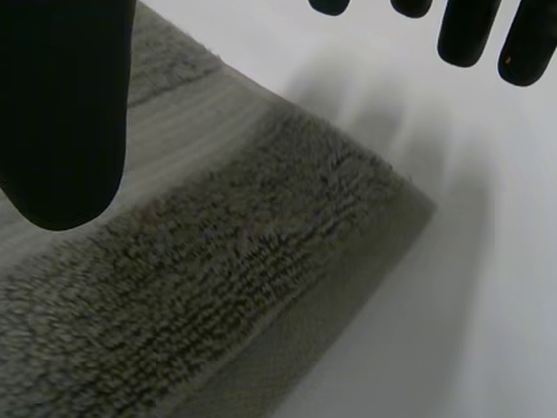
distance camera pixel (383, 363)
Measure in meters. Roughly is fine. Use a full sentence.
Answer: From where the picture was taken, pixel (383, 363) is about 0.14 m away.
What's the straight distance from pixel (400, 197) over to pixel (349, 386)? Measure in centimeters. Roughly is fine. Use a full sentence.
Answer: Pixel (400, 197) and pixel (349, 386) sit about 7 cm from each other.
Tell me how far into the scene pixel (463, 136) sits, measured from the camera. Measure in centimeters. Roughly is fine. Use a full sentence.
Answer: From the viewpoint of this photo, pixel (463, 136) is 22 cm away.
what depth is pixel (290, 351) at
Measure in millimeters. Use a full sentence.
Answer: The camera is separated from pixel (290, 351) by 135 mm.
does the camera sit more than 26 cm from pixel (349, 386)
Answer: nope
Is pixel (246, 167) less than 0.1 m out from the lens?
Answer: nope
